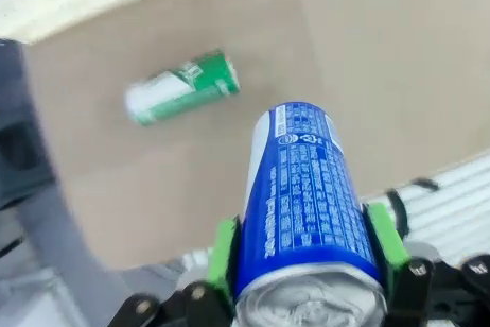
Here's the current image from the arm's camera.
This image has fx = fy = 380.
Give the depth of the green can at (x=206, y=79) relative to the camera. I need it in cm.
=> 43.0
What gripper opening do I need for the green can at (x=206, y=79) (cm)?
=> 5.1
